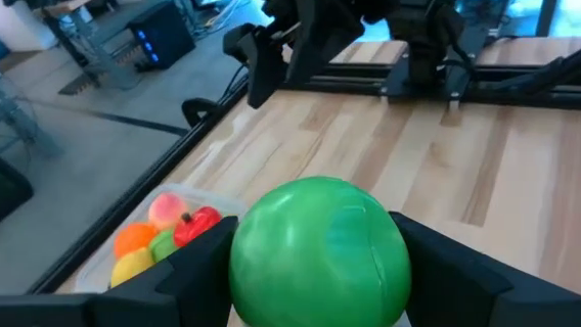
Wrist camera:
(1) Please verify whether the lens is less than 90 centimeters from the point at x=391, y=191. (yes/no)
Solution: yes
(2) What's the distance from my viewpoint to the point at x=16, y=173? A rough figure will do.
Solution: 223 centimeters
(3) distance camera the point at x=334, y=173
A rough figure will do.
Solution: 48 centimeters
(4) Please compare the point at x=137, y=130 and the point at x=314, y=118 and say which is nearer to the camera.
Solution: the point at x=314, y=118
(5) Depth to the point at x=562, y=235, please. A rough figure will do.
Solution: 33 centimeters
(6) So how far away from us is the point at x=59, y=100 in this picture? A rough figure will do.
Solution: 358 centimeters
